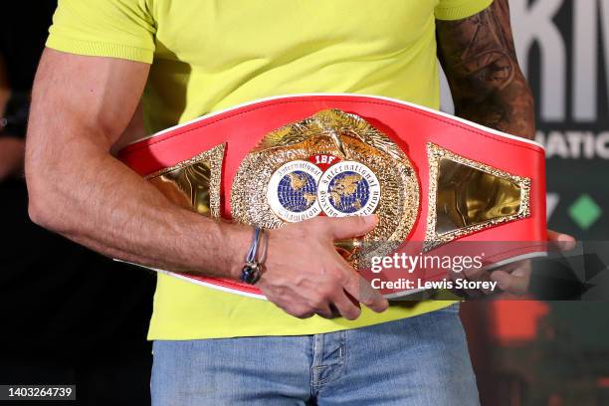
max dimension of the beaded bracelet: 0.2ft
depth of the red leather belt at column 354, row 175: 5.8ft
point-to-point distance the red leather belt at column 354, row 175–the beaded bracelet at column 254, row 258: 0.5ft
